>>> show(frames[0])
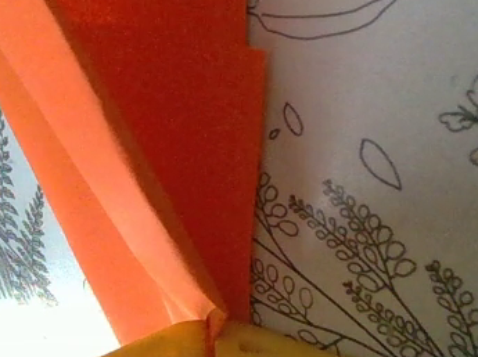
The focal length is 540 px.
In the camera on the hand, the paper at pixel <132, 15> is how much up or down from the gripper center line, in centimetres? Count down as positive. -5.5
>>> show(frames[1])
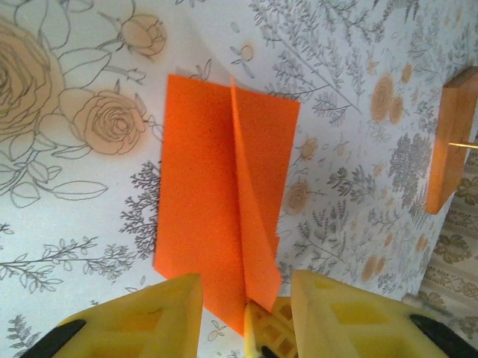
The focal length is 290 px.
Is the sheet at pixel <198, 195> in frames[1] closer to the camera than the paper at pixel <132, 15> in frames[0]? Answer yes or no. no
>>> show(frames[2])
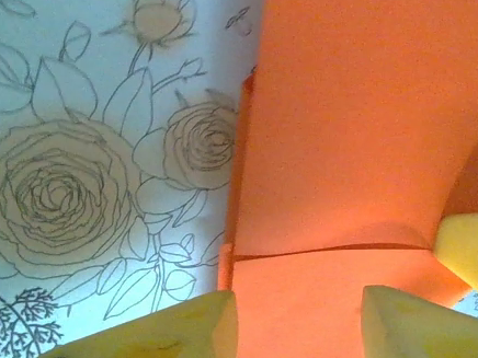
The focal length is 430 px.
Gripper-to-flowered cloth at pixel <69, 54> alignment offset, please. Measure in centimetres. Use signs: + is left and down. +6.0, -4.7
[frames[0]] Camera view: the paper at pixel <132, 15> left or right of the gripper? left
